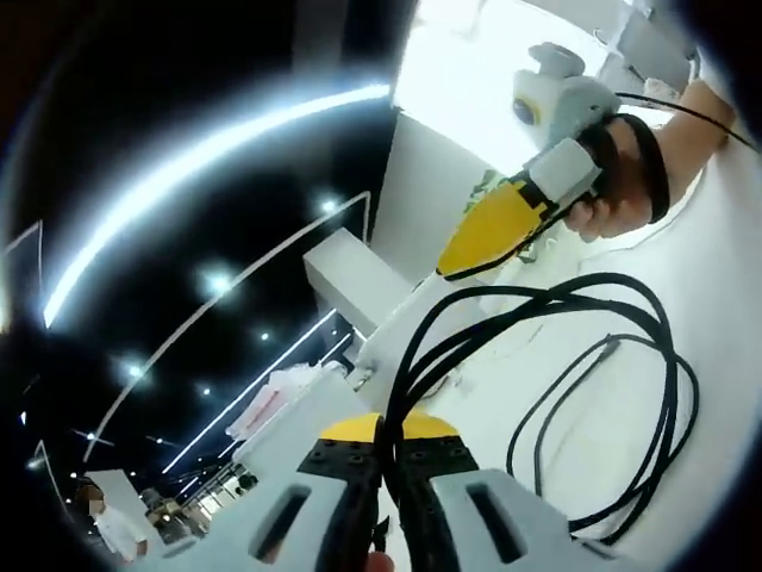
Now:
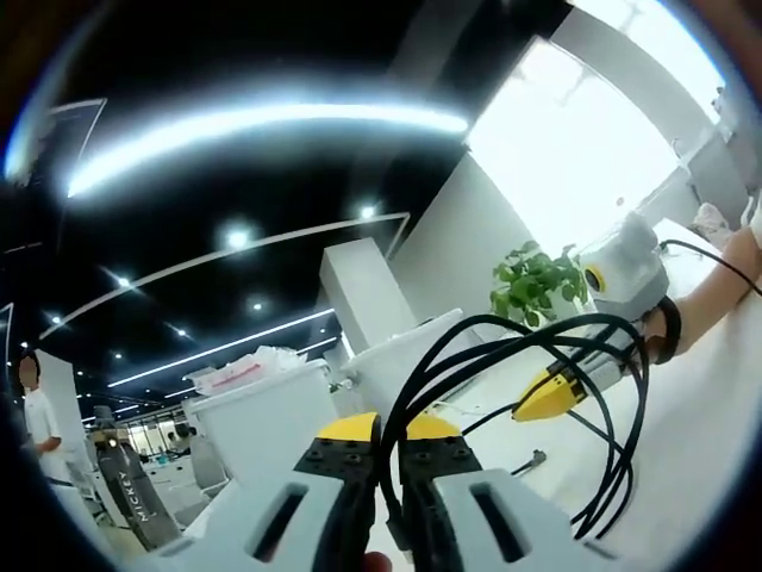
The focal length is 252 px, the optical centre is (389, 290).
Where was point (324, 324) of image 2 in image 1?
[333, 326]
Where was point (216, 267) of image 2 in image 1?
[212, 316]
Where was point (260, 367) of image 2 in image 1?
[279, 393]
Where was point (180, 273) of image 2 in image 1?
[181, 339]
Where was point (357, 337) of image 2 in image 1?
[367, 326]
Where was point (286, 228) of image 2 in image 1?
[259, 252]
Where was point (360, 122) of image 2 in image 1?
[285, 126]
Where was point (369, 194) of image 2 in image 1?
[322, 189]
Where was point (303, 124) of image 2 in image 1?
[233, 152]
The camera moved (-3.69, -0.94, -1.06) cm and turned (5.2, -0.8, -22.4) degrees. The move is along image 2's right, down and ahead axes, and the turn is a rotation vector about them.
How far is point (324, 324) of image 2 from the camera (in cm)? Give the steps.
Same point in image 1: (333, 326)
Lens distortion: small
Corrected for the turn = (333, 326) rotated by (-5.2, 0.8, 22.4) degrees = (322, 325)
Parallax in x = 322 - 324 = -2 px, too small to triangulate
Depth ~ 530.5 cm
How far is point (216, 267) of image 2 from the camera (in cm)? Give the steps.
Same point in image 1: (212, 316)
Lens distortion: too large to triangulate
Depth ~ 275.7 cm
